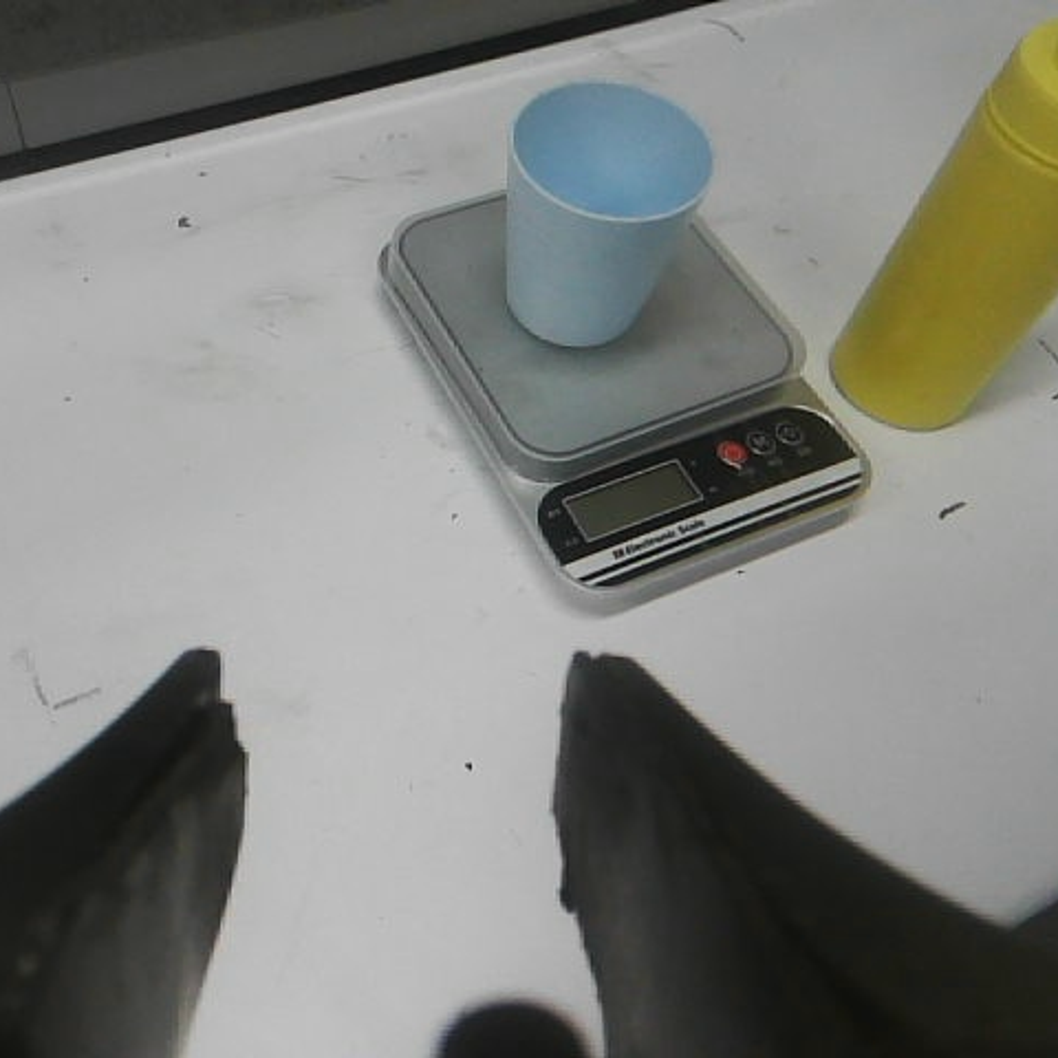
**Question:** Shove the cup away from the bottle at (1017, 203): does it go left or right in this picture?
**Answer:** Left

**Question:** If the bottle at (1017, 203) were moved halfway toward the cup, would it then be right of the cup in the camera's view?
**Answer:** Yes

